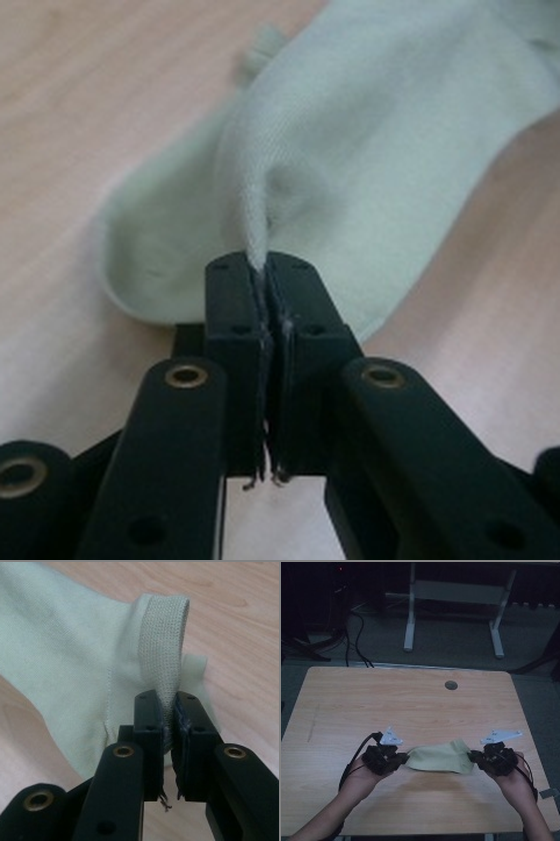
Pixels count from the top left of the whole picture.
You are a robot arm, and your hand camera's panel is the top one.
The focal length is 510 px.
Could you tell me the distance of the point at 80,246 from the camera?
193 millimetres

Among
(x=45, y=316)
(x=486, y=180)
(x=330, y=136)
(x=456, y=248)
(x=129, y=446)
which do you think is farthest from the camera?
(x=486, y=180)

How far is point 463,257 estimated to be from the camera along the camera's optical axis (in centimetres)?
23.4

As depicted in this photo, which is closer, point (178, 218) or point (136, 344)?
point (136, 344)

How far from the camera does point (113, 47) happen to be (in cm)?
24.4

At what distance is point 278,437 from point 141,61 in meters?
0.22

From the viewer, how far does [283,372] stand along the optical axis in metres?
0.08

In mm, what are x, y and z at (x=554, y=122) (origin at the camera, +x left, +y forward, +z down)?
(-143, 290, -83)

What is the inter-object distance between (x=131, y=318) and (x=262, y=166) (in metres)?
0.10

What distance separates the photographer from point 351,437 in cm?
7.1

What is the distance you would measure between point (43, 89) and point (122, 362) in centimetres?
13.8

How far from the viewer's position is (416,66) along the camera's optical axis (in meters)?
0.15

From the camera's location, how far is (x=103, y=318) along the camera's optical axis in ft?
0.60

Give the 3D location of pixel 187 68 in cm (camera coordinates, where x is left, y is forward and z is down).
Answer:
(4.6, 24.8, -10.5)

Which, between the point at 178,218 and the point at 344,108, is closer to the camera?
the point at 344,108

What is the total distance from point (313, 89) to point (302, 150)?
0.02 metres

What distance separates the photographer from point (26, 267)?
0.603 feet

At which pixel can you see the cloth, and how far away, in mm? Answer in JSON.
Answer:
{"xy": [365, 150], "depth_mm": 137}
